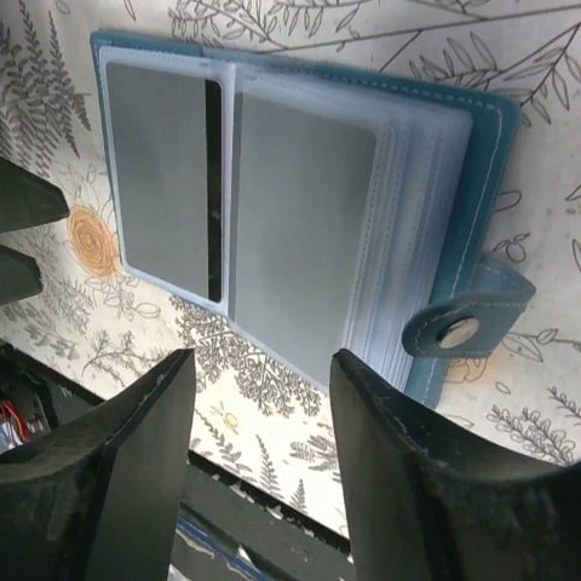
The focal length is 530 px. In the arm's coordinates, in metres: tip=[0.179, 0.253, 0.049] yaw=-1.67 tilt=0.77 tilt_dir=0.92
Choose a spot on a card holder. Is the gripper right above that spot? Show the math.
Card holder: at (339, 162)
Spot straight below the gripper: (319, 319)
Error right in the picture ≈ 0.004 m
Error up in the picture ≈ 0.051 m
Picture right, in the arm's axes = (cos(yaw), sin(yaw)) = (cos(-1.67), sin(-1.67)) = (-0.099, -0.995)
Picture up, in the arm's axes = (-sin(yaw), cos(yaw)) = (0.995, -0.099)
Move = error right × picture right + error up × picture up = 0.004 × (-0.099, -0.995) + 0.051 × (0.995, -0.099) = (0.050, -0.009) m
Goal = tip + move = (0.179, 0.253) + (0.050, -0.009) = (0.229, 0.244) m
Distance to move = √(0.050² + (-0.009)²) = 0.051 m
Lined up (within 0.02 m)? 0.051 ≥ 0.02, so no
